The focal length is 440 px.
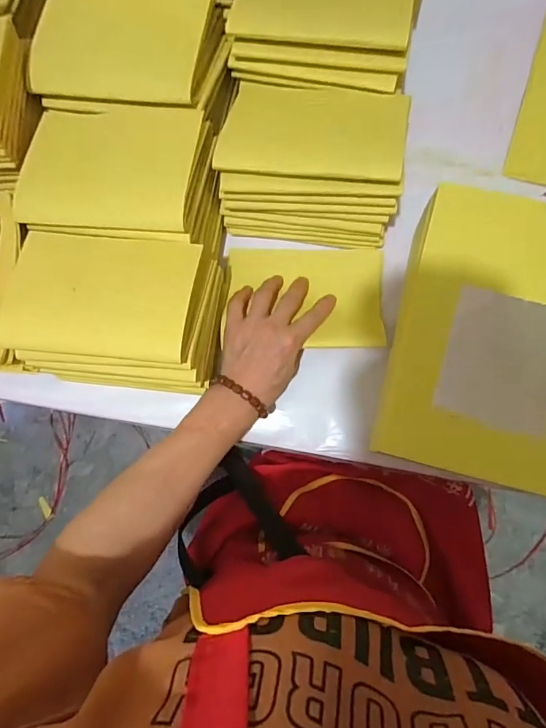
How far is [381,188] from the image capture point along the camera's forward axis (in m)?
0.390

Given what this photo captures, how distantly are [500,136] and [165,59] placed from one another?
0.358 meters

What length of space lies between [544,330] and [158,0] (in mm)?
461

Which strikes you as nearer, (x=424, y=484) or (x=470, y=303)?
(x=470, y=303)

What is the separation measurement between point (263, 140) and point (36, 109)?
22.7cm

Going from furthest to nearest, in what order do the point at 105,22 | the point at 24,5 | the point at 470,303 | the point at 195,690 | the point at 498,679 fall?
the point at 24,5, the point at 105,22, the point at 470,303, the point at 498,679, the point at 195,690

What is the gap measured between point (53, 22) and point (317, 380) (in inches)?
16.84

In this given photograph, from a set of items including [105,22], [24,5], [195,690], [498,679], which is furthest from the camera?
[24,5]

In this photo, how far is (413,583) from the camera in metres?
0.459

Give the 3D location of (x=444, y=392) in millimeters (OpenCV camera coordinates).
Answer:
(134, 23, 346)

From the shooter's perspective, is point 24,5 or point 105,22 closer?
point 105,22

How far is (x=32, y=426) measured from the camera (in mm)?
1395

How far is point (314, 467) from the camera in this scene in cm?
52.1

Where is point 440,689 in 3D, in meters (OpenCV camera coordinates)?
(0.076, 0.149, 0.201)

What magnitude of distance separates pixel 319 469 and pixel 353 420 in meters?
0.110

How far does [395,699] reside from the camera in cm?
19.2

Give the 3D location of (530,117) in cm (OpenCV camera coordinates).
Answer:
(28.2, -27.0, 48.4)

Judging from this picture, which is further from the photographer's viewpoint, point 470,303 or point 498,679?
point 470,303

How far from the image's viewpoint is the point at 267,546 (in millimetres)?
461

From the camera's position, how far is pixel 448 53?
19.79 inches

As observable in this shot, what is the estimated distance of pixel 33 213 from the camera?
401mm

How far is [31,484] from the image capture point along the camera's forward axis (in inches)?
53.50

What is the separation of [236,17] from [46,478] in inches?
52.80
